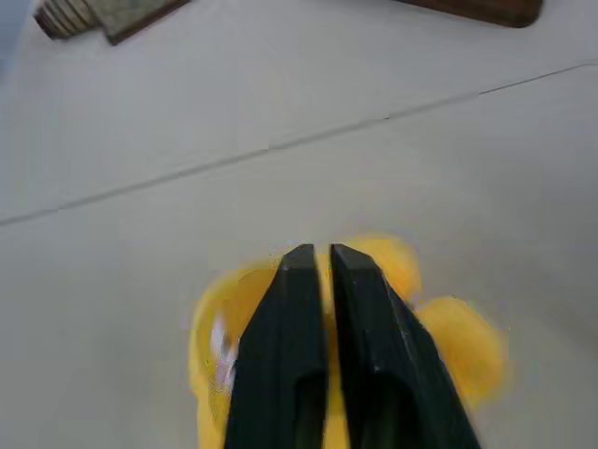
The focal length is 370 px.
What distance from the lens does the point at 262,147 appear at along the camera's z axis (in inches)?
9.88

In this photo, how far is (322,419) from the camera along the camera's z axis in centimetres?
6.4

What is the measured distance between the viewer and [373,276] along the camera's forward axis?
0.075 metres

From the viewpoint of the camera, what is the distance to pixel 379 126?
0.752 ft

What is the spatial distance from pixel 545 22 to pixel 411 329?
261mm

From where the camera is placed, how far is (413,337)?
0.064 metres

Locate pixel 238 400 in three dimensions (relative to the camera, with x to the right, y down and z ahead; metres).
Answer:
(-0.009, 0.028, 0.057)

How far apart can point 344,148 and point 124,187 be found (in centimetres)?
16.4

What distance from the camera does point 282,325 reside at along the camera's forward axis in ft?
0.213

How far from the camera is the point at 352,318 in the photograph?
6.7cm

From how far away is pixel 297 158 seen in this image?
237 millimetres

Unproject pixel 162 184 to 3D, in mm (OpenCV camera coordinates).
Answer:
(-96, -28, 262)

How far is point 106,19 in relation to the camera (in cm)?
39.8

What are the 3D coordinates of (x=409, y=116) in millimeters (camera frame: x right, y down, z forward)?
(68, -67, 226)
